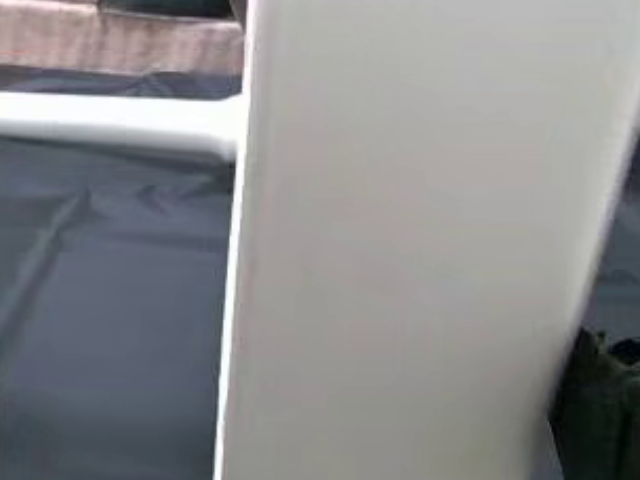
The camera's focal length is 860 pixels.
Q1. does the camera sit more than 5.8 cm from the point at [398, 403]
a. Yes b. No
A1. a

